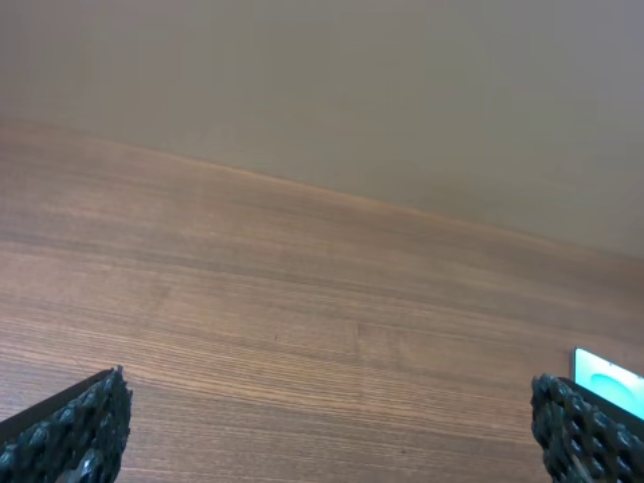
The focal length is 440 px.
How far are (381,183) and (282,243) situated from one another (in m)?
0.215

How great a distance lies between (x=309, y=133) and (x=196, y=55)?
0.550 feet

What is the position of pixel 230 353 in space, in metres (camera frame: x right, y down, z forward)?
(-0.068, 0.083, 0.325)

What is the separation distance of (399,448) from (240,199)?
13.66 inches

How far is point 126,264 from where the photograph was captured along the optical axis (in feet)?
1.259

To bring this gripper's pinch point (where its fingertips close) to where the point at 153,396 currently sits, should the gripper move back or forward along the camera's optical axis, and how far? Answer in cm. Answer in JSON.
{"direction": "forward", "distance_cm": 18.5}

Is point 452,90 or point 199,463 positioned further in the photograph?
point 452,90

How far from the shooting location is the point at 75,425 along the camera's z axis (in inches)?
3.10

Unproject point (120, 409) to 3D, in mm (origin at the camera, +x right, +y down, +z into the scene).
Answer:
(-43, 36, 94)

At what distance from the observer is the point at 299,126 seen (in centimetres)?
58.3

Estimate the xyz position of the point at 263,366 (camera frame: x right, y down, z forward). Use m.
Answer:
(-0.042, 0.092, 0.320)

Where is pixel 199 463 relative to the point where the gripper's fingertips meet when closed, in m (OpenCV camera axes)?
(-0.073, 0.093, 0.155)

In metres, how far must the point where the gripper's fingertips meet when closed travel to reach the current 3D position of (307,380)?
0.235

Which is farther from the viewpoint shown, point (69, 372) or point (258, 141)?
point (258, 141)

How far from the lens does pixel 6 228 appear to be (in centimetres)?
38.9

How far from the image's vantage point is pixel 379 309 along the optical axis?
0.412 m

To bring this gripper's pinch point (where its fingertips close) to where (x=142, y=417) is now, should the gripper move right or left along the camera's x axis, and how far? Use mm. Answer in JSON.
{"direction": "left", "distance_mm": 111}

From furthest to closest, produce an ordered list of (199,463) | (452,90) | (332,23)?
(452,90), (332,23), (199,463)

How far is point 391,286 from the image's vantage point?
1.472 feet

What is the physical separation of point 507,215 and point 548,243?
0.249ft

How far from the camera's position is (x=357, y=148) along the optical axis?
0.597 meters

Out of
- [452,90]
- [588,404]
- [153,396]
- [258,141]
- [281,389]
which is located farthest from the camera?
[258,141]

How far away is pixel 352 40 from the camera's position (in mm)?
528

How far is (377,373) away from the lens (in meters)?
0.340

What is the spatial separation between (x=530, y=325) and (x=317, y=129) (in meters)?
0.356

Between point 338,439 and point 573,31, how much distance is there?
0.542 metres

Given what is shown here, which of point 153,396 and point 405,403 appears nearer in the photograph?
point 153,396
